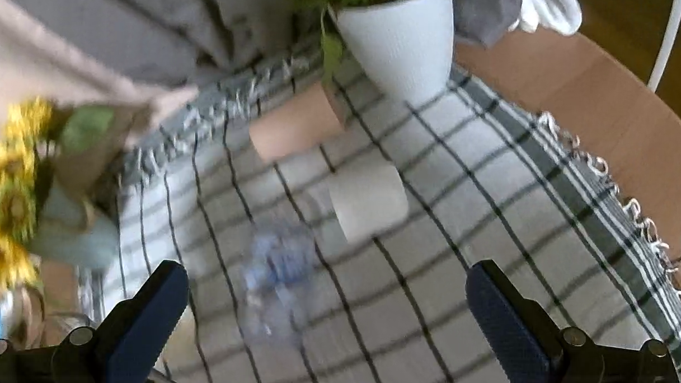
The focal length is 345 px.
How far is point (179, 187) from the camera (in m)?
0.494
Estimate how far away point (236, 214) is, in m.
0.425
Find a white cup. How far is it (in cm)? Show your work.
Pixel: (368, 200)
Edges: (334, 213), (402, 182)
Size in pixels = sqrt((402 - 334)**2 + (213 - 182)**2) = 75 px
Physical size ~ 6.7 cm
Distance = focal length * physical size / size in pixels = 345 * 6.7 / 75 = 30.8 cm
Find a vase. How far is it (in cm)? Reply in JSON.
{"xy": [76, 233], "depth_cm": 39.7}
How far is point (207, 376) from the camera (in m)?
0.315
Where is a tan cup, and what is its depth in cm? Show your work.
Pixel: (296, 128)
Edges: (255, 150), (336, 102)
Size in pixels = sqrt((336 - 255)**2 + (150 - 102)**2) = 94 px
Physical size ~ 11.3 cm
Distance = focal length * physical size / size in pixels = 345 * 11.3 / 94 = 41.5 cm
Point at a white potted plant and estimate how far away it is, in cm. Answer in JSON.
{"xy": [399, 43], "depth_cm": 33.3}
